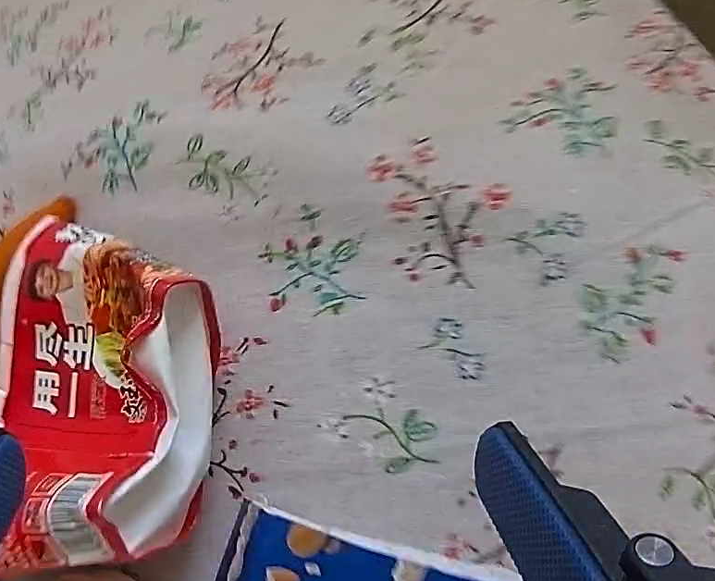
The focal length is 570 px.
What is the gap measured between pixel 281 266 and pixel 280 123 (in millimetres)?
63

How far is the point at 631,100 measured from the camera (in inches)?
8.73

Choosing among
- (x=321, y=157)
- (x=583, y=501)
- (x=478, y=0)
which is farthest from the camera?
(x=478, y=0)

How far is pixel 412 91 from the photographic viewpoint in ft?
0.76

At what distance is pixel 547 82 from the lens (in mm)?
228

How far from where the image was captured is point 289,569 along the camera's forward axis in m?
0.16

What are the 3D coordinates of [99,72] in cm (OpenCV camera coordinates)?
(-13.2, -11.6, 26.2)

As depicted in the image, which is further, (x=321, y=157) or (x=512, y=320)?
(x=321, y=157)

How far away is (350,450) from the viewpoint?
0.19 meters

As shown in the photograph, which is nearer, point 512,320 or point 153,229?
point 512,320

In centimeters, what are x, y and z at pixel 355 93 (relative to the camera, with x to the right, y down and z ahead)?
(0.1, -8.3, 23.4)

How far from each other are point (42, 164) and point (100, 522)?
0.20 meters

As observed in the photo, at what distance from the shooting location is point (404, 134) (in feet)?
0.74

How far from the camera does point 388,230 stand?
214mm

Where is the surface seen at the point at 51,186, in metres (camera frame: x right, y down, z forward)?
(-0.146, -0.051, 0.244)

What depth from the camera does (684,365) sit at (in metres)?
0.18

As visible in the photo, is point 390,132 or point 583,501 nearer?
point 583,501

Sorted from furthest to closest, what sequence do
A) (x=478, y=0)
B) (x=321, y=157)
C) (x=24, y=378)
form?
(x=478, y=0) → (x=321, y=157) → (x=24, y=378)

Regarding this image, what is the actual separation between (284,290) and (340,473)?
0.07 meters

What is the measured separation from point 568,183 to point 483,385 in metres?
0.09

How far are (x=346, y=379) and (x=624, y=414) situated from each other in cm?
10.0

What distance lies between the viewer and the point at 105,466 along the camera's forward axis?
147 mm

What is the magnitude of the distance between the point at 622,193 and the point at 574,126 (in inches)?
1.38
